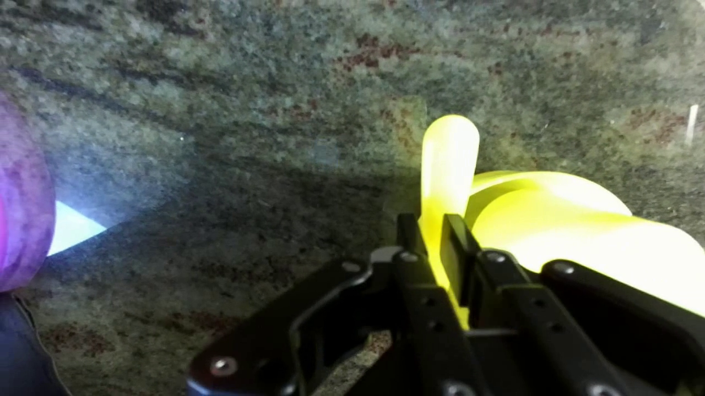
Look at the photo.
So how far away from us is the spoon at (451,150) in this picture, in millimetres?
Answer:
163 mm
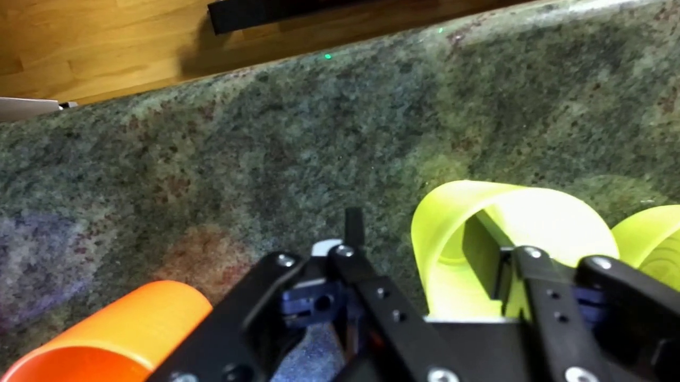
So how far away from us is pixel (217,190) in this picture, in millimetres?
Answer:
225 mm
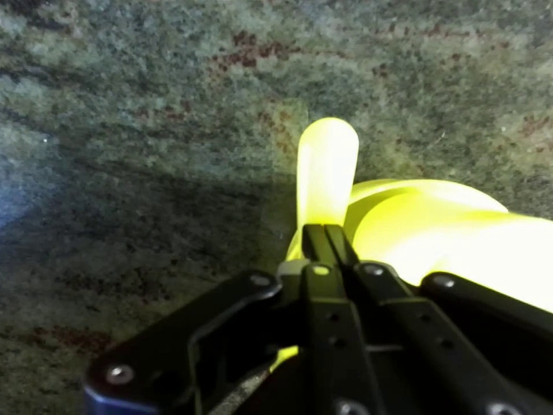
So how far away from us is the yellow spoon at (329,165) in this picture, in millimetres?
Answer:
164 mm
